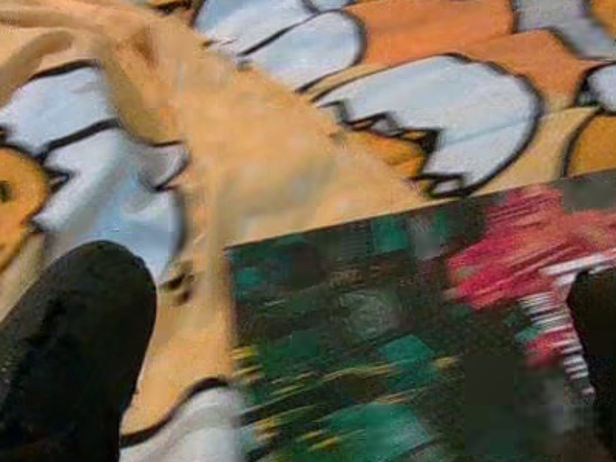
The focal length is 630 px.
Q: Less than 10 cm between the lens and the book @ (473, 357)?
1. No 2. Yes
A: 1
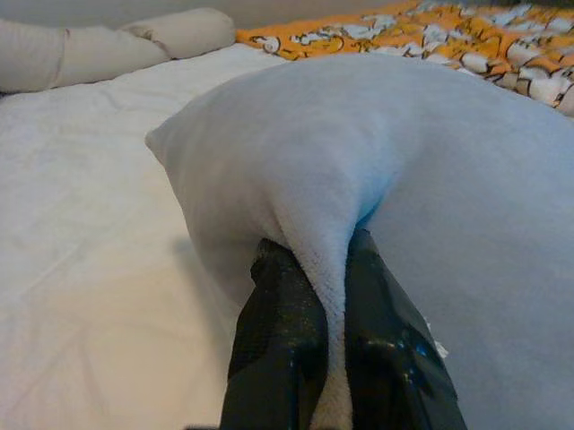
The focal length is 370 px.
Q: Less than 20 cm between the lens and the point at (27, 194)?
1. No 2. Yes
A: 1
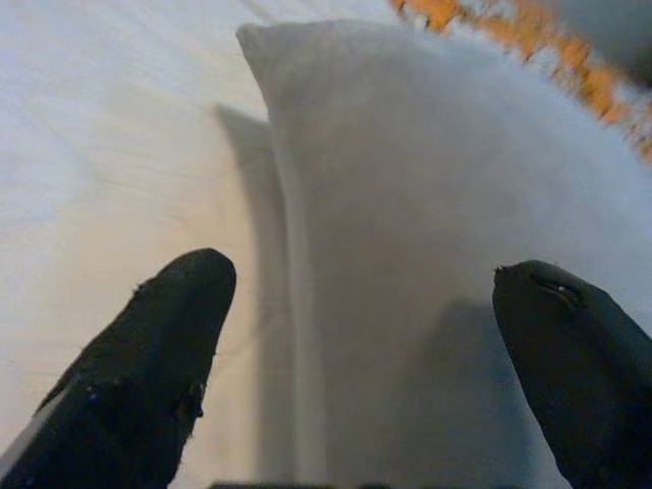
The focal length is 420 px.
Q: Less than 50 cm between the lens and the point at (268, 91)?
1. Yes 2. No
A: 1
